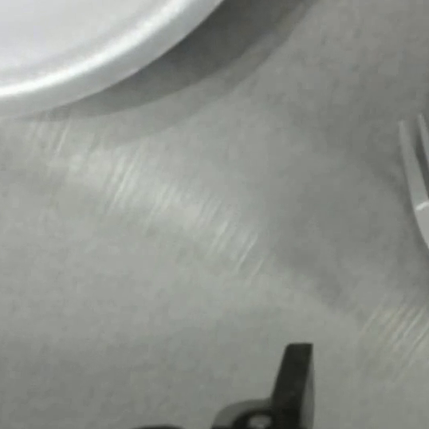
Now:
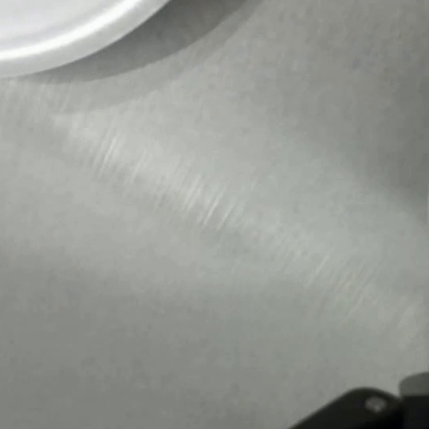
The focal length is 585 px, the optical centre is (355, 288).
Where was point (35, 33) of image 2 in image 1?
[26, 66]
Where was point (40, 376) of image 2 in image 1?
out of view
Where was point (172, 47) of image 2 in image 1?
[191, 77]
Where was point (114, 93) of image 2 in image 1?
[120, 132]
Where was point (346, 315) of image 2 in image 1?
[394, 377]
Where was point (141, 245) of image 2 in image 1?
[154, 305]
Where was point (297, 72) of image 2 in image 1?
[342, 104]
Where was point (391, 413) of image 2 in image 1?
on the gripper
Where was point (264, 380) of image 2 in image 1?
out of view
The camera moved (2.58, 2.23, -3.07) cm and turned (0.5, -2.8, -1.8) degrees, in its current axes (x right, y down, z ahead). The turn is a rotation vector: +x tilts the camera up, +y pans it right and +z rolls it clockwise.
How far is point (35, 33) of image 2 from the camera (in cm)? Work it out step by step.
Match in image 1: (26, 66)
Lens distortion: small
With the camera's turn undone = (26, 66) rotated by (-0.5, 2.8, 1.8) degrees = (70, 68)
Disparity in x = 70 - 35 = 35 px
Pixels from centre = 70 - 355 = -285 px
Depth = (focal length × move right - pixels from centre × move ahead) / disparity = (585 × 2.58 - (-285) × (-3.07)) / 35 = (1509.3 - 874.95) / 35 = 634.35 / 35 = 18.1 cm
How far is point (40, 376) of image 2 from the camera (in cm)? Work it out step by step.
Match in image 1: out of view, so can't triangulate
Depth ≈ 25.4 cm
